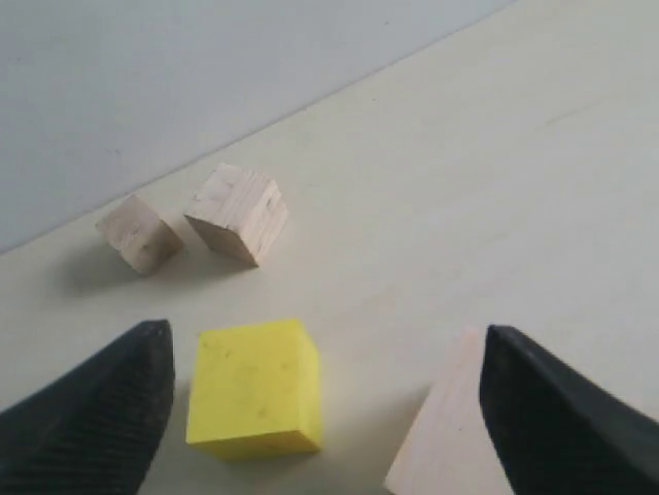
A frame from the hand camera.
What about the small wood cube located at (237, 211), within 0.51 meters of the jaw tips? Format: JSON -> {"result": true}
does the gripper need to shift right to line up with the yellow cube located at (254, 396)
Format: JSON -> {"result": false}
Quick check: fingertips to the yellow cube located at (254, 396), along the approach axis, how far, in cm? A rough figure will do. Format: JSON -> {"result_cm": 12}
